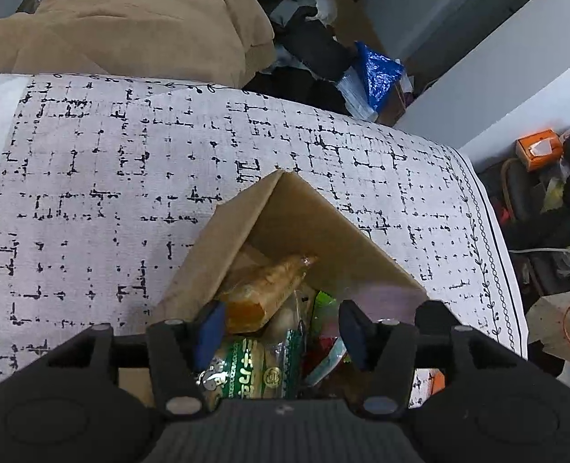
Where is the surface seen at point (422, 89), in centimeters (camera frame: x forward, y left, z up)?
(111.7, -52.5, 53.9)

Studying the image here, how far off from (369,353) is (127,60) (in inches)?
16.89

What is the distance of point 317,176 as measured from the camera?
35.1 centimetres

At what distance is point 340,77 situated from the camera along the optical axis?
111.8 cm

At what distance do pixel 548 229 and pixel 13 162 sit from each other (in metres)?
0.992

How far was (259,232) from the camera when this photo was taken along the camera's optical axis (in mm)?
257

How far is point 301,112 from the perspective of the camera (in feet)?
1.231

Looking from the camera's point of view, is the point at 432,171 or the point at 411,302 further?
the point at 432,171

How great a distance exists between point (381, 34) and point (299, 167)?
47.15 inches

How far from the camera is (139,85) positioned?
0.295 m

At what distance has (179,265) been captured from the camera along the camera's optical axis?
0.815 feet

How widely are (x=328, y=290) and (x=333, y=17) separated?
153.9 cm

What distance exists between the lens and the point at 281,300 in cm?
20.7

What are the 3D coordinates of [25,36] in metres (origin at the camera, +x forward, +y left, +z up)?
(0.298, 0.358, 0.269)

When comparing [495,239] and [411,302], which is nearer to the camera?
[411,302]

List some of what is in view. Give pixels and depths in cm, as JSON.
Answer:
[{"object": "patterned counter", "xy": [104, 179], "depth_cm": 24.3}]

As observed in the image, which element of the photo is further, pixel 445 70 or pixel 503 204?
pixel 445 70

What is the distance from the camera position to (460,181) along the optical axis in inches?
19.04
